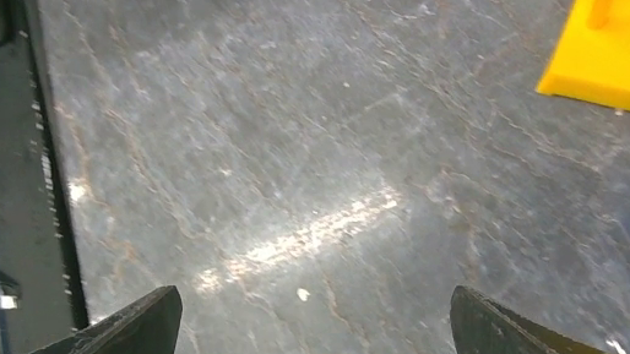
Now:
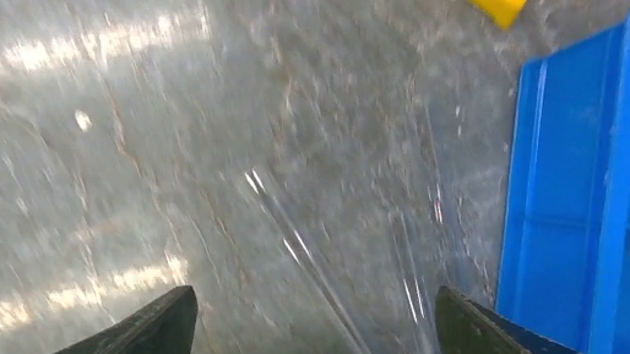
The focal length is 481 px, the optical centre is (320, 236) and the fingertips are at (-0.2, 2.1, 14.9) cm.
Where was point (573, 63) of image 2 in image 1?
out of view
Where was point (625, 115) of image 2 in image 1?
out of view
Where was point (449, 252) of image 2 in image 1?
out of view
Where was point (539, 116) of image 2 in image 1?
out of view
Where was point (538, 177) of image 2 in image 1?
out of view
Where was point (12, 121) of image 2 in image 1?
[254, 304]
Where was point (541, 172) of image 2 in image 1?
out of view
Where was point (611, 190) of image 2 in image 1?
out of view
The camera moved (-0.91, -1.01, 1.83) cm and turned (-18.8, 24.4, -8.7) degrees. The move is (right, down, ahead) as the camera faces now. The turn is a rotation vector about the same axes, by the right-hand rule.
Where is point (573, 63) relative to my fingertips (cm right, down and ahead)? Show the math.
Match in image 1: out of view, so can't triangulate
Depth by eye ≈ 22.1 cm
Right of the camera ≈ 11.8 cm
Down from the camera ≈ -8.1 cm
From the fingertips = (right, down, depth) - fingertips = (11.8, -8.1, 22.1) - (-0.2, 2.1, 14.9) = (12.0, -10.2, 7.2) cm
Between the fingers? no
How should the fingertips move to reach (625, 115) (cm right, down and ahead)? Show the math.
Match in image 1: out of view, so can't triangulate
Depth by eye ≈ 18.2 cm
Right of the camera ≈ 11.7 cm
Down from the camera ≈ -4.6 cm
From the fingertips = (right, down, depth) - fingertips = (11.7, -4.6, 18.2) - (-0.2, 2.1, 14.9) = (11.9, -6.7, 3.3) cm
Between the fingers? no
